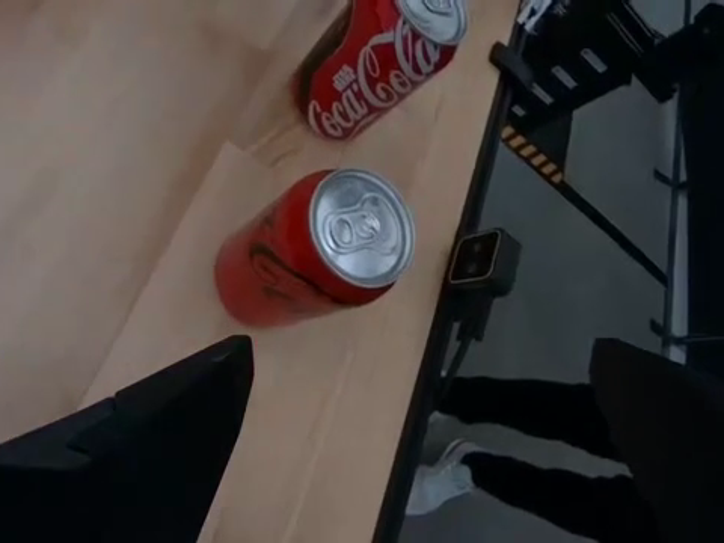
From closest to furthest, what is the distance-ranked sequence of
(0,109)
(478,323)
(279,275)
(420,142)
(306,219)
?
(306,219) → (279,275) → (0,109) → (478,323) → (420,142)

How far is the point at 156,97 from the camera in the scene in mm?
304

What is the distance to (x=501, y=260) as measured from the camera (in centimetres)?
36.1

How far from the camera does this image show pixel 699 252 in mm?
2383

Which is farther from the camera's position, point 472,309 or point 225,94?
point 472,309

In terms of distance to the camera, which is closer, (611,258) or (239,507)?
(239,507)

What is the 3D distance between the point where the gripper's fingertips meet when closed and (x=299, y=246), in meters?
0.11

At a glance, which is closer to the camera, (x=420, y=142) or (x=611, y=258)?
(x=420, y=142)

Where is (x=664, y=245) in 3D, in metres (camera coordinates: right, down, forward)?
(1.516, -0.133, 2.376)

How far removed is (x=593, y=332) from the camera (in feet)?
6.24

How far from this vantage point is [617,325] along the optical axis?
2.00 metres

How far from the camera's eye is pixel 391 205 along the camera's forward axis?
0.23 meters

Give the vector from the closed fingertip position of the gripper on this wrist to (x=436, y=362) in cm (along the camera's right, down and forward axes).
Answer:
(4.3, 5.0, 26.6)

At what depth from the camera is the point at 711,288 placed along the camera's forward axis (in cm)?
225.8

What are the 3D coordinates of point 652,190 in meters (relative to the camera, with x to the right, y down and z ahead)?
(1.479, -0.411, 2.420)

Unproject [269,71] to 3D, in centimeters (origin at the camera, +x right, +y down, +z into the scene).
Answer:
(-6.5, -14.2, 35.0)

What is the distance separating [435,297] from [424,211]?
0.235 ft

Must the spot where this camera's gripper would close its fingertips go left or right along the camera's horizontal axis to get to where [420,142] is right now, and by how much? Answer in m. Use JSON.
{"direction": "right", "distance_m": 0.035}

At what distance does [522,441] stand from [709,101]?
243.8 centimetres

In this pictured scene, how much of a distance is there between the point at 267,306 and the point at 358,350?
4.24 inches

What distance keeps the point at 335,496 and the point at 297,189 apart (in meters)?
0.21

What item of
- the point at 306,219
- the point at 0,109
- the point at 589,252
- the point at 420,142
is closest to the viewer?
the point at 306,219

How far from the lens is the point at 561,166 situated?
6.518ft

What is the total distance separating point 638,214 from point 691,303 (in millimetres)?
513

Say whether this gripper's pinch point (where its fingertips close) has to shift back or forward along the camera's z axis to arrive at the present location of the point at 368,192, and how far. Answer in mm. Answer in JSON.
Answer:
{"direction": "forward", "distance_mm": 112}

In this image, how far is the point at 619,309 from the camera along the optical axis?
2.03 metres

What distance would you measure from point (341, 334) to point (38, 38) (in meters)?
0.25
